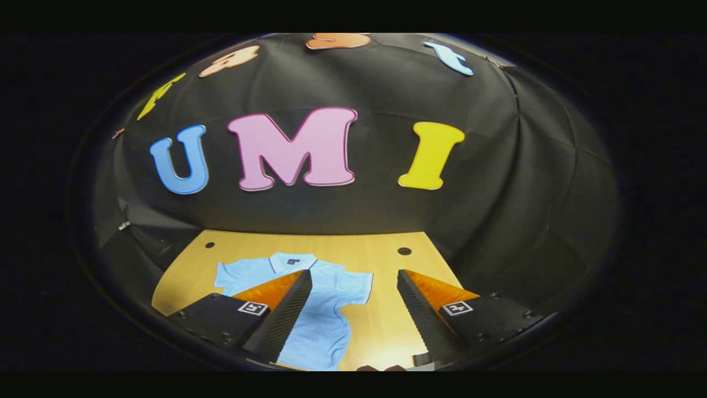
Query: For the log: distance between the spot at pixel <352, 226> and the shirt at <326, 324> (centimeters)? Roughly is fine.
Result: The distance from the spot at pixel <352, 226> to the shirt at <326, 324> is 42 centimetres.
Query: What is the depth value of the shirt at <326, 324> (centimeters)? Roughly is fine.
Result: From the viewpoint of this photo, the shirt at <326, 324> is 37 centimetres away.
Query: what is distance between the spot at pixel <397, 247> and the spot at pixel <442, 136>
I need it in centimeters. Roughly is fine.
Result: Taking depth into account, the spot at pixel <397, 247> and the spot at pixel <442, 136> are 52 centimetres apart.
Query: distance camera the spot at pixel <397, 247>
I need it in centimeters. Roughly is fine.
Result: The distance from the camera to the spot at pixel <397, 247> is 71 centimetres.
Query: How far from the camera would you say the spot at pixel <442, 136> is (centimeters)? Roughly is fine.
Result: The camera sees the spot at pixel <442, 136> at a depth of 50 centimetres.
